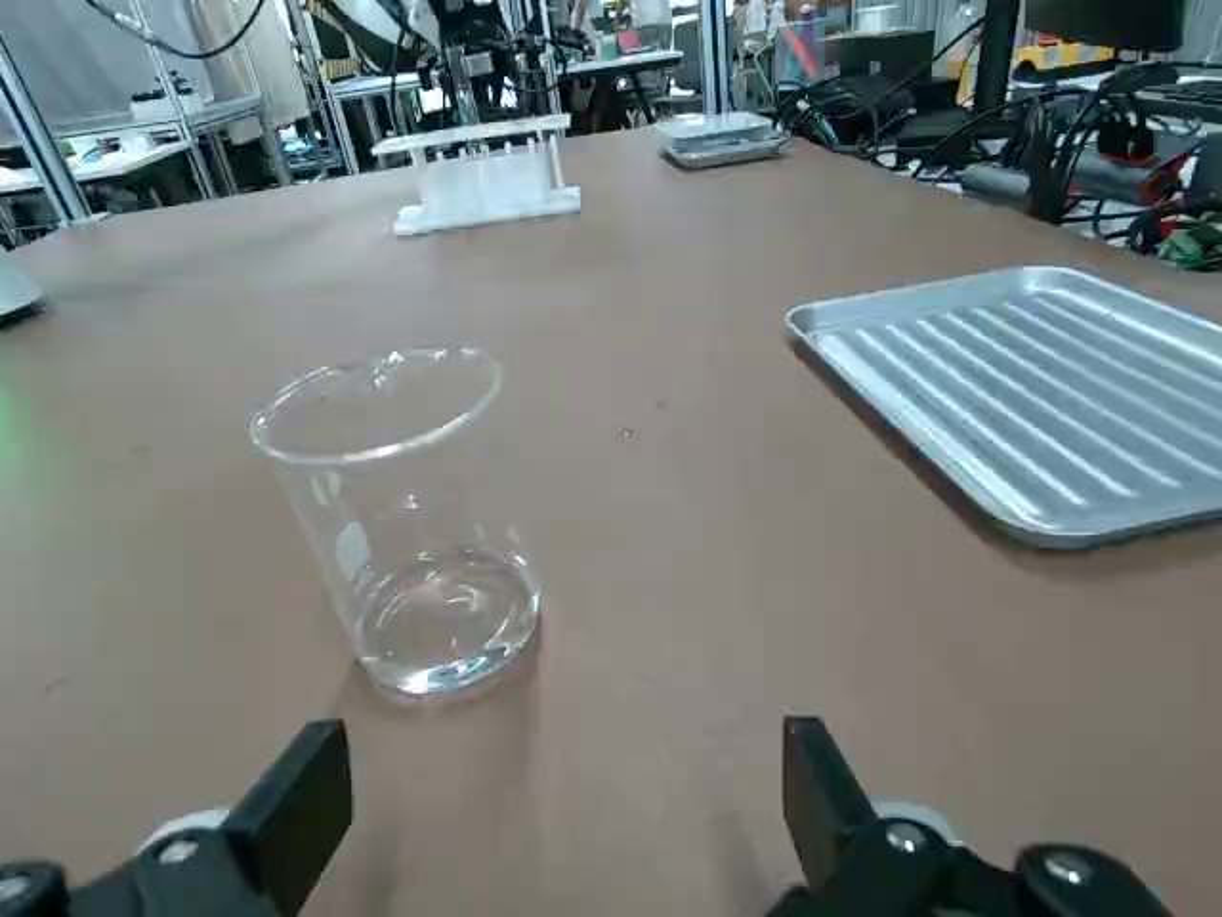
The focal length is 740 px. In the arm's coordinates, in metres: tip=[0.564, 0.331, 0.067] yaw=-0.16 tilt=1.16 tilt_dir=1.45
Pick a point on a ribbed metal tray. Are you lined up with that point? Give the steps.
Ribbed metal tray: at (1058, 392)
Spot straight below the gripper: (608, 892)
Gap right in the picture ≈ 0.229 m
Gap up in the picture ≈ 0.227 m
Picture right, in the arm's axes = (cos(yaw), sin(yaw)) = (cos(-0.16), sin(-0.16)) = (0.987, -0.159)
Picture up, in the arm's axes = (-sin(yaw), cos(yaw)) = (0.159, 0.987)
Move = gap right × picture right + gap up × picture up = 0.229 × (0.987, -0.159) + 0.227 × (0.159, 0.987) = (0.262, 0.188) m
New position = tip + move = (0.564, 0.331) + (0.262, 0.188) = (0.826, 0.519) m
Distance to move = √(0.262² + 0.188²) = 0.322 m
Lined up (within 0.02 m)? 0.322 ≥ 0.02, so no
